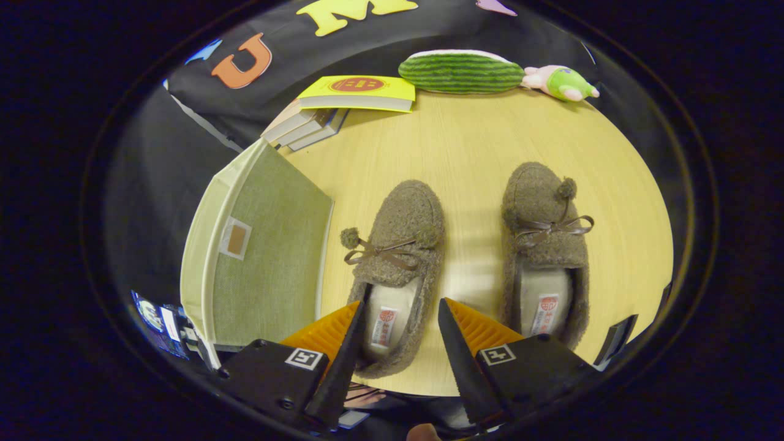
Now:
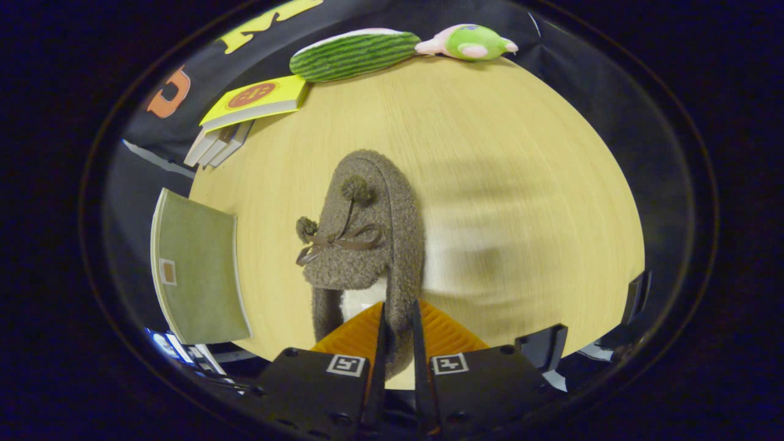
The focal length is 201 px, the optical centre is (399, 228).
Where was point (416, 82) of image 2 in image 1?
[529, 113]
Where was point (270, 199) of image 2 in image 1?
[386, 191]
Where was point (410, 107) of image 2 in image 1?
[532, 134]
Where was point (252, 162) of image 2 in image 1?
[353, 152]
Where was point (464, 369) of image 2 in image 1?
on the gripper
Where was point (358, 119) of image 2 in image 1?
[488, 134]
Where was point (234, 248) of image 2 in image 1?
[320, 236]
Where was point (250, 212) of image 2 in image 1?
[352, 201]
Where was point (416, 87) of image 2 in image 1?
[531, 117]
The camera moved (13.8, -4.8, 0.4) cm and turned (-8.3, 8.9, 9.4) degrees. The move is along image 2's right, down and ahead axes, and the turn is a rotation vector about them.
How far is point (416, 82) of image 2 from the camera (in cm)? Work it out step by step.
In image 1: (529, 113)
Lens distortion: too large to triangulate
Depth ≈ 25.4 cm
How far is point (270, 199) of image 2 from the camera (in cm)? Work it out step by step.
In image 1: (386, 191)
Lens distortion: too large to triangulate
Depth ≈ 29.0 cm
